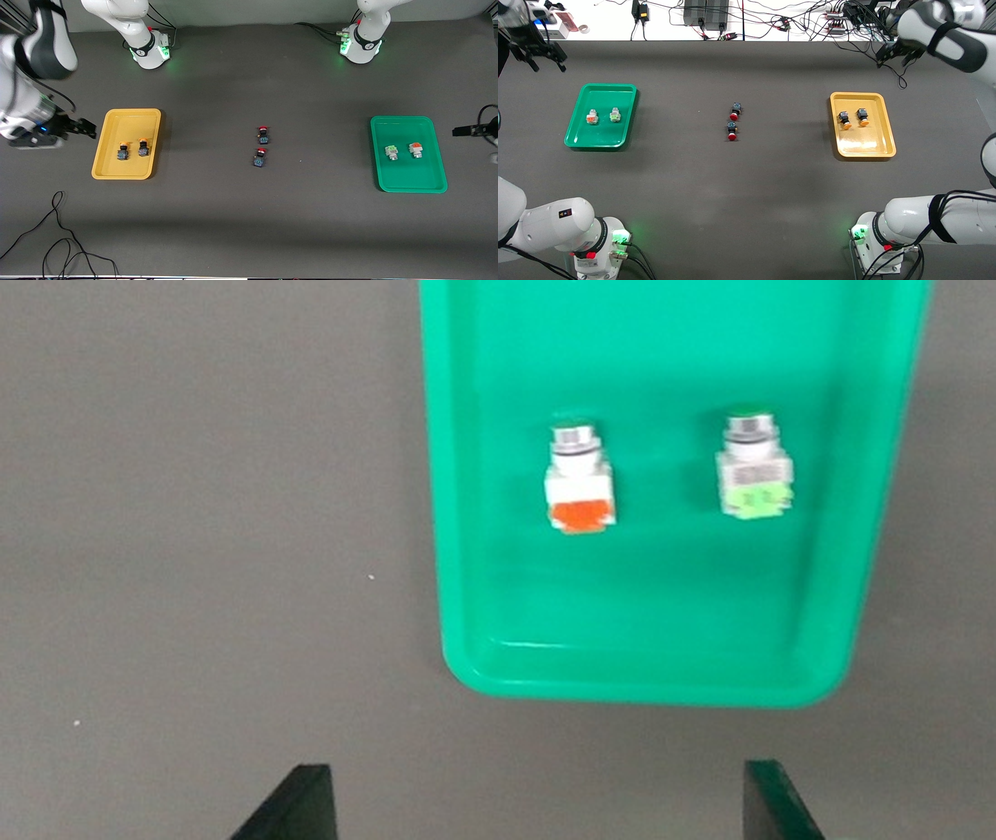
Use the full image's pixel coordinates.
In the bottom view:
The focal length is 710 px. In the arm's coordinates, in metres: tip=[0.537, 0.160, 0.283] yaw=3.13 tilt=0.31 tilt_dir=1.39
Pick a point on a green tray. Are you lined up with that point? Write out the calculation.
Green tray: at (672, 280)
Spot straight below the gripper: (590, 477)
Error right in the picture ≈ 0.046 m
Error up in the picture ≈ 0.106 m
Picture right, in the arm's axes = (cos(yaw), sin(yaw)) = (cos(3.13), sin(3.13)) = (-1.000, 0.012)
Picture up, in the arm's axes = (-sin(yaw), cos(yaw)) = (-0.012, -1.000)
Move = error right * picture right + error up * picture up = 0.046 * (-1.000, 0.012) + 0.106 * (-0.012, -1.000) = (-0.047, -0.105) m
New position = tip + move = (0.537, 0.160) + (-0.047, -0.105) = (0.490, 0.055) m
Distance to move = sqrt((-0.047)^2 + (-0.105)^2) = 0.115 m
Lined up (within 0.02 m)? 0.115 >= 0.02, so no
